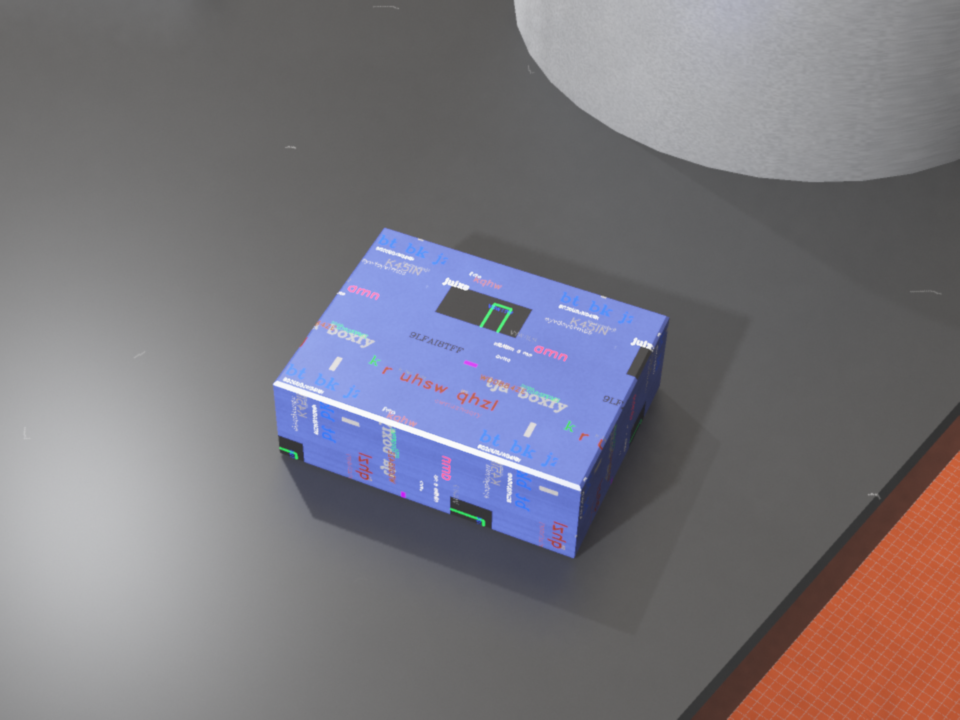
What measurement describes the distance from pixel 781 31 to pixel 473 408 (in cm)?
15.9

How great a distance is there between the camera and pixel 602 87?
0.562m

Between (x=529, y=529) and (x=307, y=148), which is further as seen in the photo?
(x=307, y=148)

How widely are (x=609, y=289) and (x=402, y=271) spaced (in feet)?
0.236

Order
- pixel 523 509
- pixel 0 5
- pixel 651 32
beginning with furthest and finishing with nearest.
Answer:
pixel 0 5
pixel 651 32
pixel 523 509

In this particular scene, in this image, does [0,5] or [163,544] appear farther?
[0,5]

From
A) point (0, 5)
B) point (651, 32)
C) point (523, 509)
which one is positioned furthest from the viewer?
point (0, 5)

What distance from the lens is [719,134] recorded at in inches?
21.49

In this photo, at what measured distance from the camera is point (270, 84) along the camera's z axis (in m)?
0.582

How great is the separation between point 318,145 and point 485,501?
6.54 inches

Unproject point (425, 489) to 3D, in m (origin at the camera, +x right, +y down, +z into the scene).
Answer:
(-0.014, 0.034, 0.453)

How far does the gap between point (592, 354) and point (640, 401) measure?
0.021 meters

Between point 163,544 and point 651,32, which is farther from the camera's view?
point 651,32

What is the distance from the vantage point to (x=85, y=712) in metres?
0.413

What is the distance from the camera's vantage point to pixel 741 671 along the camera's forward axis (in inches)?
17.07

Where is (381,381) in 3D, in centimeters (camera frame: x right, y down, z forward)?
(-2.6, 0.6, 44.9)

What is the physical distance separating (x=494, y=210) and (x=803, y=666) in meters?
0.929

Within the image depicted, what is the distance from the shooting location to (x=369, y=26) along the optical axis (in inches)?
23.86

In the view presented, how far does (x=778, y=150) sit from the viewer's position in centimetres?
54.5

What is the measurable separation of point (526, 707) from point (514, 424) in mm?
72

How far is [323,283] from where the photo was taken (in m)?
0.516

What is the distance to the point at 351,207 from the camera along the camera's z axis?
0.540m

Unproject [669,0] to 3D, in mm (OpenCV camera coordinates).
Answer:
(57, -109, 519)
